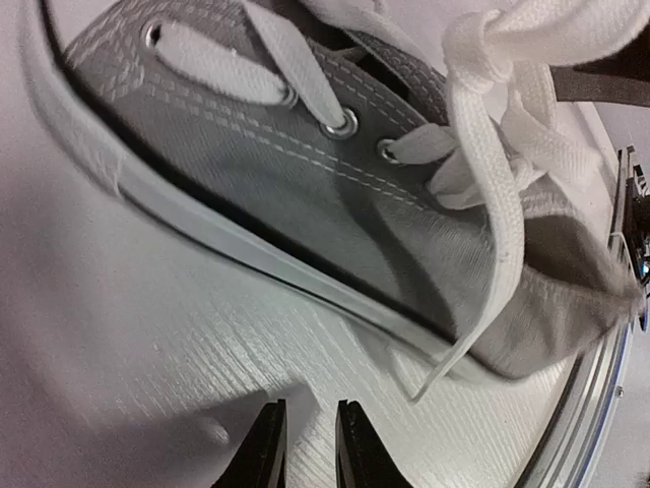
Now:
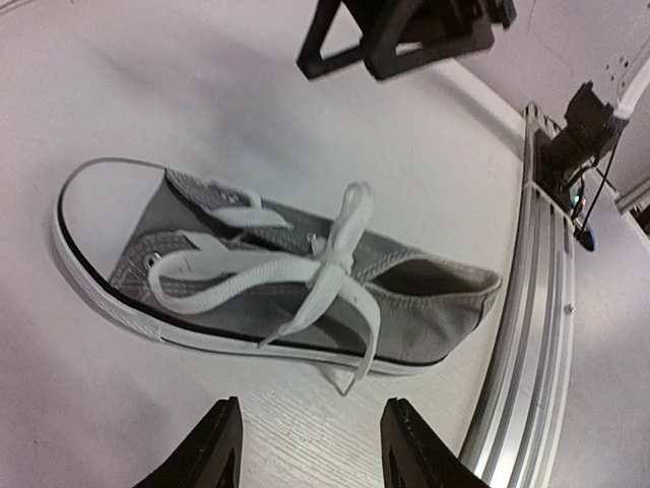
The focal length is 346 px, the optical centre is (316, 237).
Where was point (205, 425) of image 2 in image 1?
on the gripper
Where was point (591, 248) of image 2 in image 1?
[643, 328]
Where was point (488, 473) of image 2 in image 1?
out of view
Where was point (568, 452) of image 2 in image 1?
out of view
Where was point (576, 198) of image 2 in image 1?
[646, 267]
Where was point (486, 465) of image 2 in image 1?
out of view
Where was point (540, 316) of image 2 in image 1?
[598, 392]
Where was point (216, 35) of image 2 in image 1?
out of view
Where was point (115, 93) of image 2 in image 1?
out of view
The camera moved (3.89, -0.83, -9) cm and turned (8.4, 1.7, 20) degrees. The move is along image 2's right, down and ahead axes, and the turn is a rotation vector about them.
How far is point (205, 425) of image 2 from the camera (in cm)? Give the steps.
In image 1: it moves with the camera, so can't triangulate
Estimated depth ≈ 7.5 cm
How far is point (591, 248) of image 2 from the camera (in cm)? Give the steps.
In image 1: (643, 328)
Lens distortion: too large to triangulate
Estimated depth ≈ 38.7 cm
